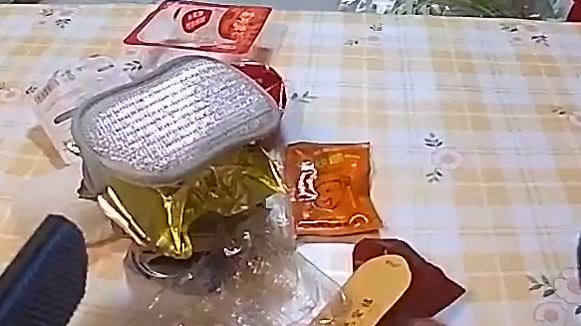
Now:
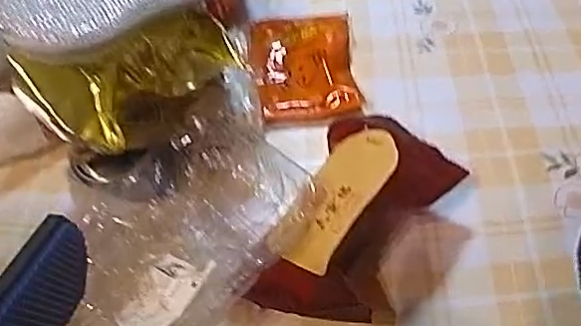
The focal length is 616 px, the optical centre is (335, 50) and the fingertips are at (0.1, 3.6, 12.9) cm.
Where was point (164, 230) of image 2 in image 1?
[216, 321]
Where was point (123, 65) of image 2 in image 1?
[192, 188]
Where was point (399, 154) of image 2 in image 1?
[411, 275]
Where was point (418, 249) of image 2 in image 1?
out of view
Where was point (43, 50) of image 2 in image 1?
[132, 174]
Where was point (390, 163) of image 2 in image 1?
[404, 282]
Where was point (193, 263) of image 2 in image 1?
out of view
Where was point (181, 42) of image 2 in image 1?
[238, 169]
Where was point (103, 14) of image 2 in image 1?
[180, 146]
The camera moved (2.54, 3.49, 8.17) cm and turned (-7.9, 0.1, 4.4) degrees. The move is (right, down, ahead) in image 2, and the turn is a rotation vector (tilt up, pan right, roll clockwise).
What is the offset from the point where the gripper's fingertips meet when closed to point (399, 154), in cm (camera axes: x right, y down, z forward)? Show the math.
In image 1: (411, 275)
Lens distortion: too large to triangulate
Depth by eye ~ 30.9 cm
Right of the camera = (x - centre x) * depth / focal length = (399 - 335) * 30.9 / 616 = 3.2 cm
Down from the camera = (y - centre y) * depth / focal length = (154 - 50) * 30.9 / 616 = 5.2 cm
From the fingertips = (right, down, depth) - fingertips = (3.2, 5.2, 30.9) - (0.1, 3.6, 12.9) = (3.1, 1.6, 18.0) cm
Between the fingers? no
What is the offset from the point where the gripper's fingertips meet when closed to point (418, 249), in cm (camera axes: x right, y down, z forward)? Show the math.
In image 1: out of view, so can't triangulate
Depth by eye ~ 33.7 cm
Right of the camera ~ 4.8 cm
Down from the camera ~ 11.4 cm
From the fingertips = (right, down, depth) - fingertips = (4.8, 11.4, 33.7) - (0.1, 3.6, 12.9) = (4.7, 7.8, 20.8) cm
Between the fingers? no
